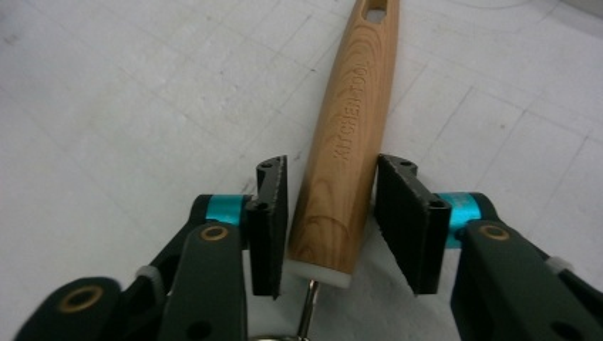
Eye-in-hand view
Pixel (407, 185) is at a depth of 0.075 meters.
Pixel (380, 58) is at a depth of 0.119 meters.
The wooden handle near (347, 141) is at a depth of 0.103 meters.
